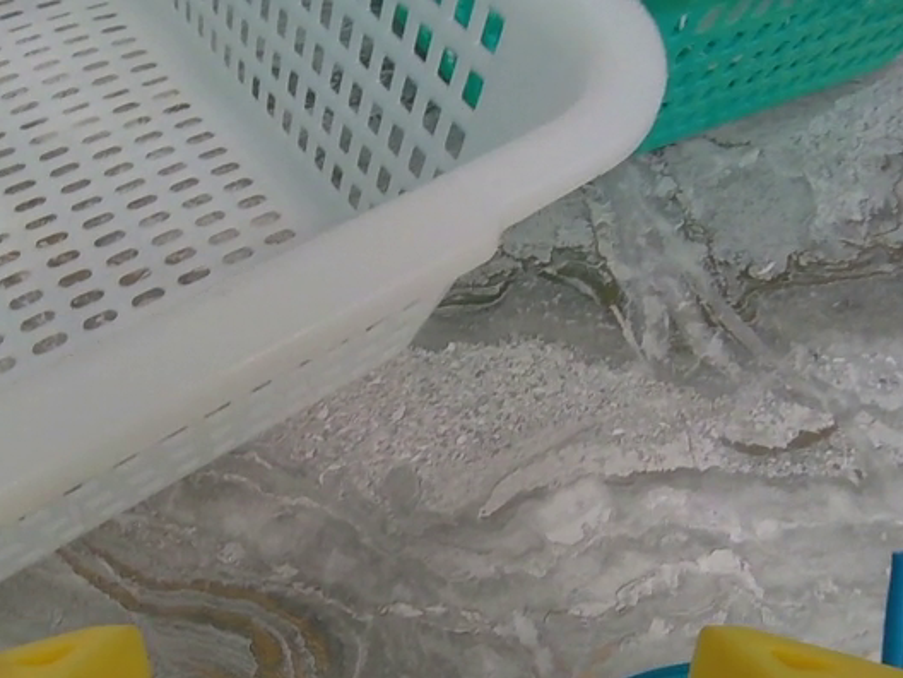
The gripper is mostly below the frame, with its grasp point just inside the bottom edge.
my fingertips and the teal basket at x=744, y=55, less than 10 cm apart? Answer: Nope
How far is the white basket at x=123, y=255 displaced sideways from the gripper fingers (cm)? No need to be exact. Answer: Left: 10 cm
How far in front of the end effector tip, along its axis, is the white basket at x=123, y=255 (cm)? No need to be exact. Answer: About 15 cm
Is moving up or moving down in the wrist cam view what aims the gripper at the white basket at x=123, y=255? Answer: Up
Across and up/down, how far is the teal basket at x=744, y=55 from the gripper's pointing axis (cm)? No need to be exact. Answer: Right: 11 cm, then up: 8 cm
